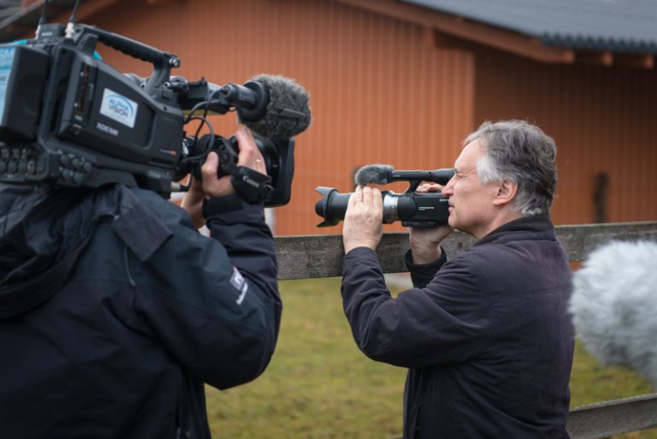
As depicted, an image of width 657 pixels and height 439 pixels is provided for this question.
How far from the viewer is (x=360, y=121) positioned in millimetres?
10477

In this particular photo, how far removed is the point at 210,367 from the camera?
1760mm

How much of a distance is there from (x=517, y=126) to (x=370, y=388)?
151 inches

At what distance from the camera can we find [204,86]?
2033 mm

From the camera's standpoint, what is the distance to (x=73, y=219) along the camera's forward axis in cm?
171

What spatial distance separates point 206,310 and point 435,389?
800 millimetres

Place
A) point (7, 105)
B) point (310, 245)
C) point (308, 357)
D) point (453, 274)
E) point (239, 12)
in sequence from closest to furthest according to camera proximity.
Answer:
point (7, 105)
point (453, 274)
point (310, 245)
point (308, 357)
point (239, 12)

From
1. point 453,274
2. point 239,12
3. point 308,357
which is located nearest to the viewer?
point 453,274

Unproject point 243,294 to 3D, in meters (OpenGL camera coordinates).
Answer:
(-0.18, -0.16, -1.75)

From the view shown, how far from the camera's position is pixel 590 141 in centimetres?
1014

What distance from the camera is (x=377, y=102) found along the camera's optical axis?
10250mm

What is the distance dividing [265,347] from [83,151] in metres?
0.56

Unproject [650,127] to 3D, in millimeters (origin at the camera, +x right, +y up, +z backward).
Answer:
(4159, 1182, -10680)

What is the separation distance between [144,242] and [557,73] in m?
8.87

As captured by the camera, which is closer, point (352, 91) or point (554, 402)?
point (554, 402)

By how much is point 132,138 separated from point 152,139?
6 centimetres

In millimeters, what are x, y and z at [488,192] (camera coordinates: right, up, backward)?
(444, 74, -2299)

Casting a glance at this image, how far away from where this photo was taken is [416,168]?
32.3 ft

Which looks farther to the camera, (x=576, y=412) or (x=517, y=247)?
(x=576, y=412)

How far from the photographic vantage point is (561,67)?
986 centimetres

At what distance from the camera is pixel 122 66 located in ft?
40.9

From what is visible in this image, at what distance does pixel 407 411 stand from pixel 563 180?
8050mm

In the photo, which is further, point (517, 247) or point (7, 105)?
point (517, 247)
